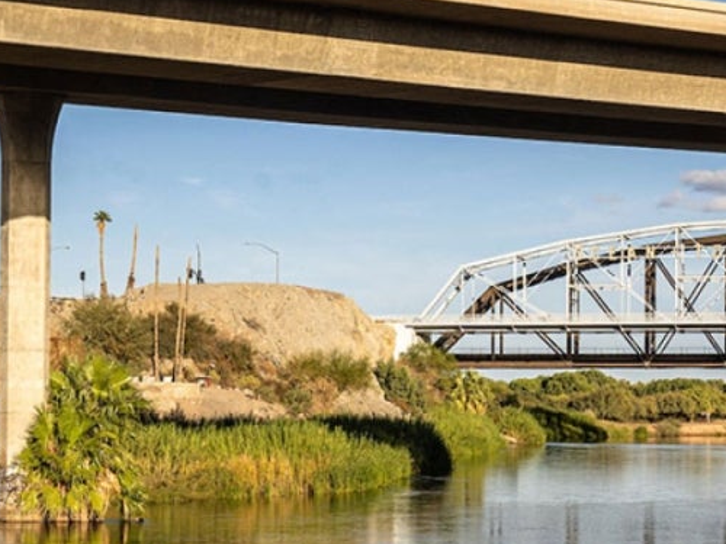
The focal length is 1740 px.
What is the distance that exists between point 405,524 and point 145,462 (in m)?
8.24

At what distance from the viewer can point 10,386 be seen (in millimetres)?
37433

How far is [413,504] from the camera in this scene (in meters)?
45.1

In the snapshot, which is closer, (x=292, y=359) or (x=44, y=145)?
(x=44, y=145)

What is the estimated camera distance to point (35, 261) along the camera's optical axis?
37.9m

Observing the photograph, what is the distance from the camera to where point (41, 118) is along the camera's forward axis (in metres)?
37.5

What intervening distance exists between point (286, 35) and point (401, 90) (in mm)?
2880

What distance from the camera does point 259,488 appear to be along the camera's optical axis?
46.0 m

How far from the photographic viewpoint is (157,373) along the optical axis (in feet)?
251

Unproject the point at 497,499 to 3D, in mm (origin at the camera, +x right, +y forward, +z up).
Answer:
(3646, 47081, -6196)

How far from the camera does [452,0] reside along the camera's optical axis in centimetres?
3285

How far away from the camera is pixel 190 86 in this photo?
121ft

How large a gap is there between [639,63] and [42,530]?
1575cm

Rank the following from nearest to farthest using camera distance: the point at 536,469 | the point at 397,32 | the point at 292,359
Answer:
the point at 397,32, the point at 536,469, the point at 292,359

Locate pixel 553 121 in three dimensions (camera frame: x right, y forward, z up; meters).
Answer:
(4.36, 39.48, 3.45)

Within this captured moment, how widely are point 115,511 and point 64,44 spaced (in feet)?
40.3

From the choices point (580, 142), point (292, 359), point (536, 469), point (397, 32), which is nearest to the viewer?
point (397, 32)

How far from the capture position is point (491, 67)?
3476 centimetres

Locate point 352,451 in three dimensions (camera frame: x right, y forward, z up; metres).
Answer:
(-0.30, 49.78, -5.14)

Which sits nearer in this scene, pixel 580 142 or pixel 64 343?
pixel 580 142

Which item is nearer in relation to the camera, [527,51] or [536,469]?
[527,51]

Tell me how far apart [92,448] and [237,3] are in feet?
35.9

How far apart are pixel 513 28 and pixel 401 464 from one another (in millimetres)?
21977
